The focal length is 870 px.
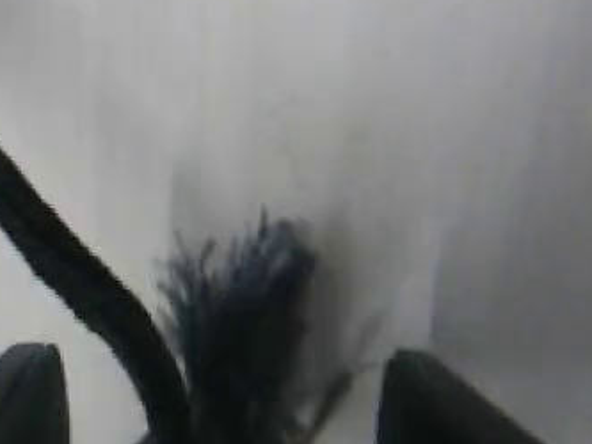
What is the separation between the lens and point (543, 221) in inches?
5.21

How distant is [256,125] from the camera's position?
143 millimetres

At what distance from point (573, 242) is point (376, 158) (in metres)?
0.031

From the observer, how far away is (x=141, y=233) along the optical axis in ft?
0.517

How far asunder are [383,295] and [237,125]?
0.121ft

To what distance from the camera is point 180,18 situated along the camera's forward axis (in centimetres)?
14.1

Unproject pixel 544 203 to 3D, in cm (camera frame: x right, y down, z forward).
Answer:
(3.6, -0.3, 13.1)

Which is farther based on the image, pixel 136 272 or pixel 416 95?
pixel 136 272

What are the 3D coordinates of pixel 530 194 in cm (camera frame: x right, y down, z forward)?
(3.4, -0.4, 13.2)

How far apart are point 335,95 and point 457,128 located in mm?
19

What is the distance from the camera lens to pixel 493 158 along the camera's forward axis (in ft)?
0.432

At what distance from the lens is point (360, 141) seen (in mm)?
138

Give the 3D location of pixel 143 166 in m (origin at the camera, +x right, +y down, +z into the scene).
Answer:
(-0.027, -0.010, 0.153)

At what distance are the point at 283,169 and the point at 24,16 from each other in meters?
0.054

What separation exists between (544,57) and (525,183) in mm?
18

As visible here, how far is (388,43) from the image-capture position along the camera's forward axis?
5.15 inches

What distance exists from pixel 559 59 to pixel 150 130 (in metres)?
0.067

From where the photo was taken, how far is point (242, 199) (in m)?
0.148

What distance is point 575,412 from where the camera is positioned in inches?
5.55
